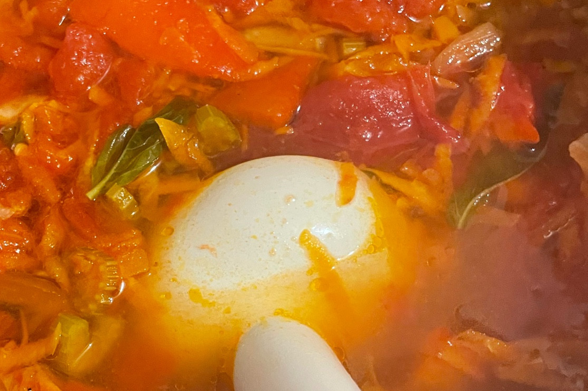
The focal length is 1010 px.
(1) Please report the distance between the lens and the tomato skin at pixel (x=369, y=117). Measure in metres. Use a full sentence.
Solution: The tomato skin at pixel (x=369, y=117) sits 0.283 metres from the camera.
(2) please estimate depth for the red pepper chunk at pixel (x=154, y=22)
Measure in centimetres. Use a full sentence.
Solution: Seen from the camera, the red pepper chunk at pixel (x=154, y=22) lies at a depth of 29.1 centimetres.
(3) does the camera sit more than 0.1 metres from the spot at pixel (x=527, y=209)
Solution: Yes.
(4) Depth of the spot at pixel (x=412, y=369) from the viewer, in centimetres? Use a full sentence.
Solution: In camera coordinates, the spot at pixel (x=412, y=369) has a depth of 26.2 centimetres.
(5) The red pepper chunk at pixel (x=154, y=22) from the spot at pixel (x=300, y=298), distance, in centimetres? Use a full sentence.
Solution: The red pepper chunk at pixel (x=154, y=22) and the spot at pixel (x=300, y=298) sit about 9.4 centimetres from each other.
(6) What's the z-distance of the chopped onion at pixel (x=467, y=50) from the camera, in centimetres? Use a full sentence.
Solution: Seen from the camera, the chopped onion at pixel (x=467, y=50) lies at a depth of 29.5 centimetres.
